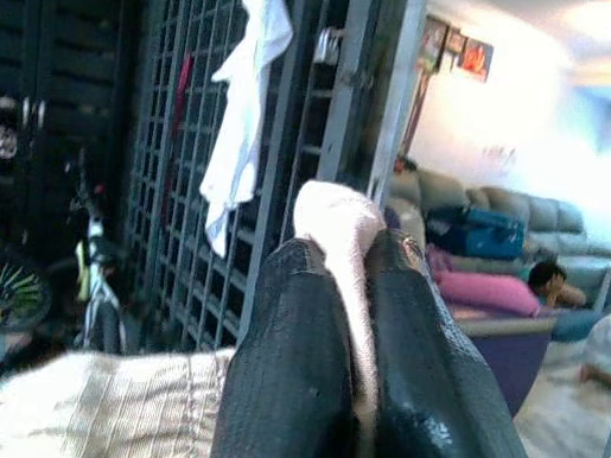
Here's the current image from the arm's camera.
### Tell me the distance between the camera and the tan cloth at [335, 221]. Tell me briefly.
Around 8.7cm.

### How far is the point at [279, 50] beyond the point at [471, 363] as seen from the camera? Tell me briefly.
Around 84.3cm, I think.

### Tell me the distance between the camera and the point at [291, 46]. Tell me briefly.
About 90.0cm from the camera.

